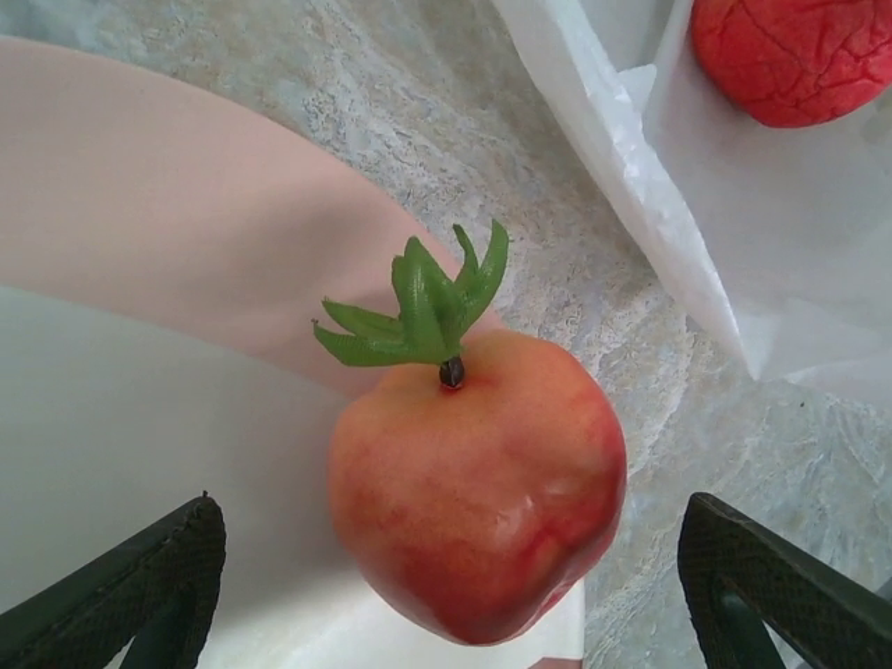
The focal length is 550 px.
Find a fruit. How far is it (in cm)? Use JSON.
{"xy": [474, 488], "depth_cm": 8.6}
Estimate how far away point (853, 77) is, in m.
0.156
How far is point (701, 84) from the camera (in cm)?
18.4
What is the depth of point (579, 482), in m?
0.092
